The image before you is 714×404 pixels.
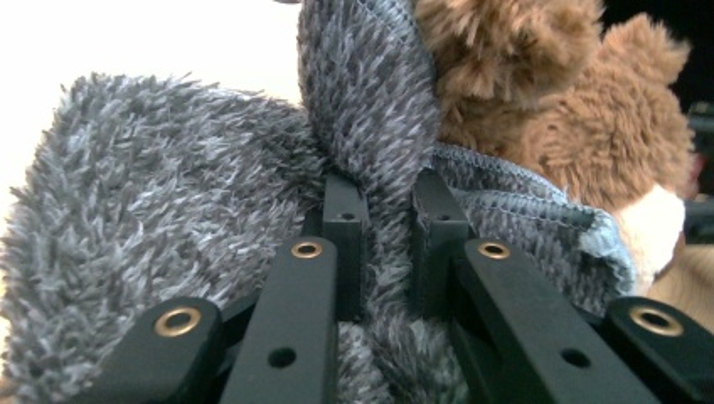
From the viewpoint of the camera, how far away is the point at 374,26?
9.3 cm

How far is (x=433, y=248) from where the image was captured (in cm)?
8.4

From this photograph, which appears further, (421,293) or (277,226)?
(277,226)

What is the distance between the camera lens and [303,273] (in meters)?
0.07

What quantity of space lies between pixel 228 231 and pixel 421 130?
0.201 ft

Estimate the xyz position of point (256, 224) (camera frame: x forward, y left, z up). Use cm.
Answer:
(10.8, 3.0, -0.7)

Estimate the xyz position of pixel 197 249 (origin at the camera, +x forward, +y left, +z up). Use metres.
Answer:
(0.099, 0.043, -0.013)

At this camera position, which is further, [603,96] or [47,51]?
[47,51]

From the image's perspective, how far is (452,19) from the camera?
94 millimetres

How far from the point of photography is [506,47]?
95 millimetres

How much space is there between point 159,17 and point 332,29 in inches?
11.01

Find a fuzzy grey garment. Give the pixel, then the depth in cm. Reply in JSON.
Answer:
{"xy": [167, 184], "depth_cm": 10.4}

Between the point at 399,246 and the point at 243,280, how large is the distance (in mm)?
43

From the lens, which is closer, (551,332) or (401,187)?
(551,332)

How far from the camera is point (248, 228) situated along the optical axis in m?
0.11

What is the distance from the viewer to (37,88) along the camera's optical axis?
0.757ft

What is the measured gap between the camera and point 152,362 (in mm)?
52

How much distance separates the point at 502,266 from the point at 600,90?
14.0cm
